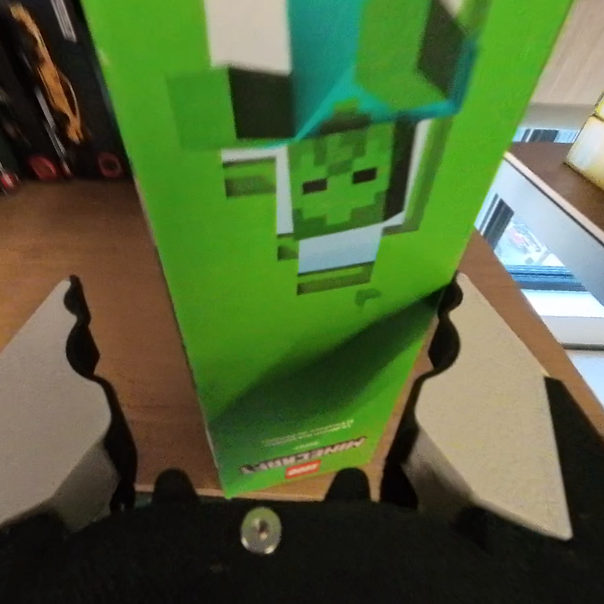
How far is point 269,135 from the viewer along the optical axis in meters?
0.07

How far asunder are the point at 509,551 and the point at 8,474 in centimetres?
8.2

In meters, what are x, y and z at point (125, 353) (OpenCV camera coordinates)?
(-0.145, 0.041, 0.270)

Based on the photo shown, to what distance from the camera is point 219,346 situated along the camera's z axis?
0.11m

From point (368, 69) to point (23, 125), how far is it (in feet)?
1.76

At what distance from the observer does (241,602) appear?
45 mm

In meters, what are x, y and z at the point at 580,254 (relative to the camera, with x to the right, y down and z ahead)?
(0.347, -0.063, 0.477)

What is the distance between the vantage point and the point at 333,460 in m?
0.20

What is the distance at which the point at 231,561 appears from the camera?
4.8 centimetres

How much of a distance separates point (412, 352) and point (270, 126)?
107mm

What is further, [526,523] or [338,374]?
[338,374]

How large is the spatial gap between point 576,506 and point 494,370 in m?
0.03

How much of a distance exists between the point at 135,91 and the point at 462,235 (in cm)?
9.2

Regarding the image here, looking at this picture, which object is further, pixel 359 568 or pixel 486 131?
pixel 486 131

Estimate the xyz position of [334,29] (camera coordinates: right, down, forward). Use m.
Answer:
(0.005, -0.049, 0.062)

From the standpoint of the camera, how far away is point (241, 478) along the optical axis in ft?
0.61

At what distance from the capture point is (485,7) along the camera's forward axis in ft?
0.22

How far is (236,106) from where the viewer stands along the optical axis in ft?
0.21

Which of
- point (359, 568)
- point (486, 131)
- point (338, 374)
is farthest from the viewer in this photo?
point (338, 374)

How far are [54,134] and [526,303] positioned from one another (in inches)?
23.19

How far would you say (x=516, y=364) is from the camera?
0.09 m

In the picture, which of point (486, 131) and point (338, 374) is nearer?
point (486, 131)

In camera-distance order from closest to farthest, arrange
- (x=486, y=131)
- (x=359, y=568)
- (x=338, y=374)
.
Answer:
1. (x=359, y=568)
2. (x=486, y=131)
3. (x=338, y=374)
